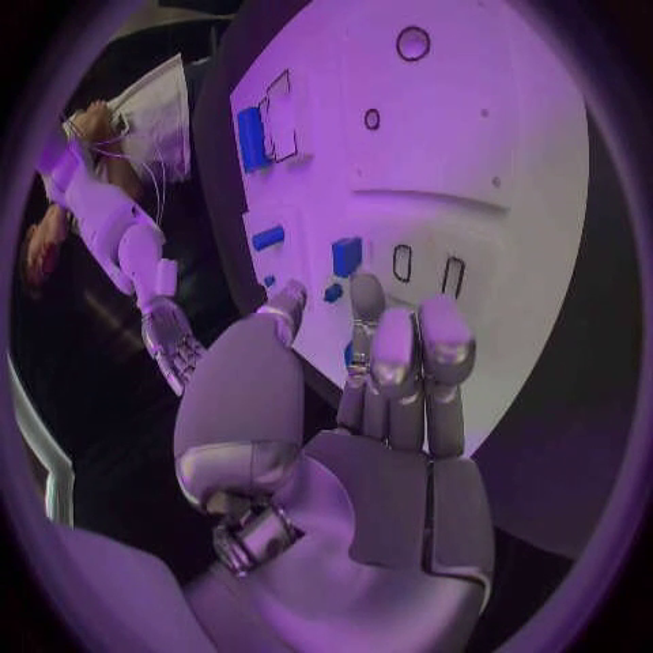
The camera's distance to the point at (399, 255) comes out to 12.0 cm.
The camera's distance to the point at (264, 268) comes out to 24.4 cm.
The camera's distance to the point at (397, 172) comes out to 9.5 cm.
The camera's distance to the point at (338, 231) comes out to 15.1 cm.
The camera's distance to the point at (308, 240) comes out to 18.2 cm.
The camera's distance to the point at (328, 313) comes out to 20.9 cm.
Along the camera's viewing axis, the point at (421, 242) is 10.6 cm out.
